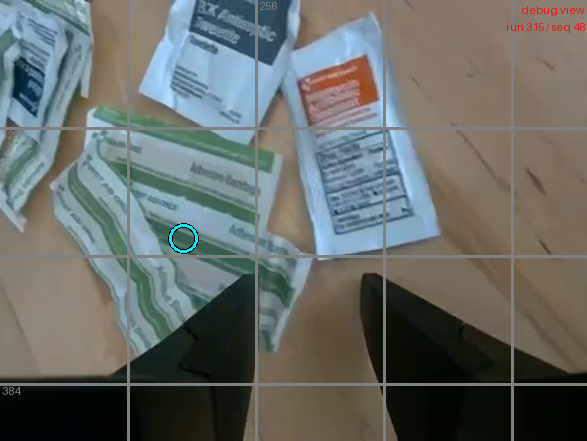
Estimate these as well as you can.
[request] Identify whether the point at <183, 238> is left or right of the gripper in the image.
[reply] Left.
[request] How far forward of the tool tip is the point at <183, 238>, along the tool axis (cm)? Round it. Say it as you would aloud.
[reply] Three centimetres.
